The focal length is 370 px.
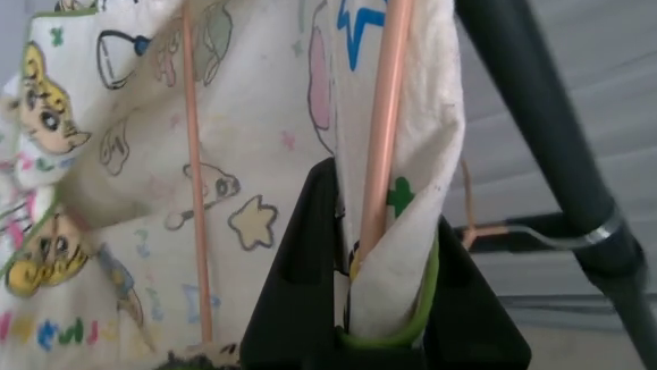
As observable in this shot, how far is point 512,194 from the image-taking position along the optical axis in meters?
1.005

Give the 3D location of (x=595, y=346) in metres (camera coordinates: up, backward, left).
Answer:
(-0.465, -1.053, -0.766)

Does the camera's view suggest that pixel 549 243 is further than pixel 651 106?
No

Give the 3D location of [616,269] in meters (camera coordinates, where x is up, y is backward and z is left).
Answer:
(-0.050, -0.218, -0.172)

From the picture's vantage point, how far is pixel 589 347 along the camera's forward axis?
1060 millimetres

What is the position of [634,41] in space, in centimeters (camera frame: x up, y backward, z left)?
(24.2, -61.4, -51.6)

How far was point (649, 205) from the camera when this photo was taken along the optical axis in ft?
2.911

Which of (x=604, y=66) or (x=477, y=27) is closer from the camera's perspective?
(x=477, y=27)

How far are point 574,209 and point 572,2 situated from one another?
57.1 centimetres

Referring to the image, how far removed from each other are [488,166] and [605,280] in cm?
77.4

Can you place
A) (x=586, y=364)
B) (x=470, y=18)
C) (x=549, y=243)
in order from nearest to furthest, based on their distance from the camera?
(x=470, y=18) → (x=549, y=243) → (x=586, y=364)

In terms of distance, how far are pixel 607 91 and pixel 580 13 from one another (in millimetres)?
180

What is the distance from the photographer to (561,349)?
3.626 ft

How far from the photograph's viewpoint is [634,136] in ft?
2.458

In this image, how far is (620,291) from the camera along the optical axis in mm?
236

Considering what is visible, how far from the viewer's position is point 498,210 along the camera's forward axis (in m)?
1.074

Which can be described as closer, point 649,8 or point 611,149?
point 649,8

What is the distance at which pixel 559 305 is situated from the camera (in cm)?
116.1

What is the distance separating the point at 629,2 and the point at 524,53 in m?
0.627

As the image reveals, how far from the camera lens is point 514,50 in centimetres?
14.8

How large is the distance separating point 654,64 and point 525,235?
64.4 centimetres

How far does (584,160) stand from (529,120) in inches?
1.57

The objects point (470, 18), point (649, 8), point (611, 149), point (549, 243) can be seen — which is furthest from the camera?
point (611, 149)
